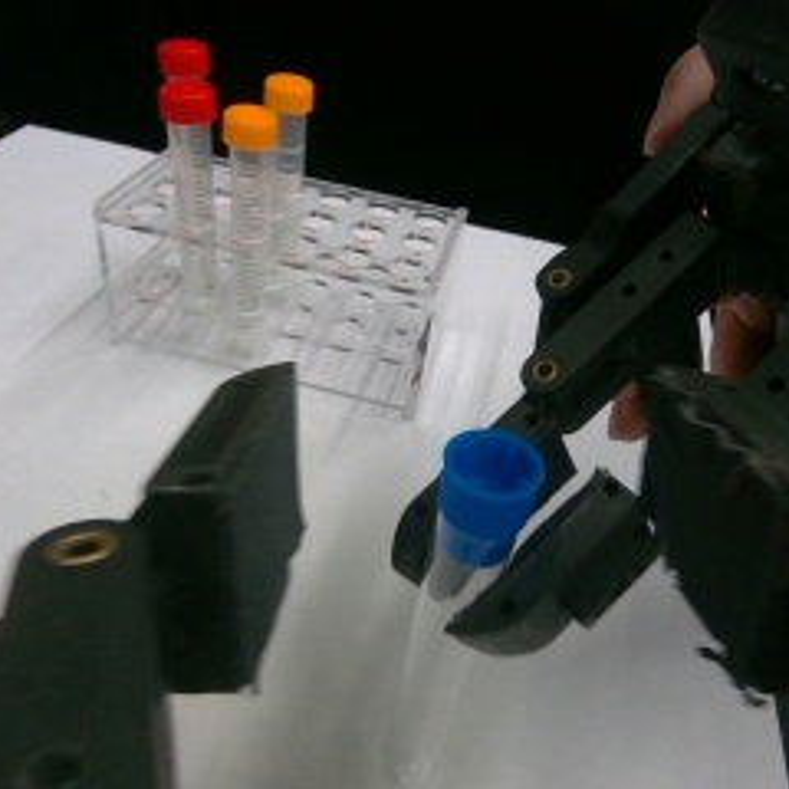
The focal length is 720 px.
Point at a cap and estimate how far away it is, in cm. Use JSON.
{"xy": [491, 491], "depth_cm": 11.3}
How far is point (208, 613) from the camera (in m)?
0.080
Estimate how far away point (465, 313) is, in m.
0.413
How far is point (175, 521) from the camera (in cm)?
7.6
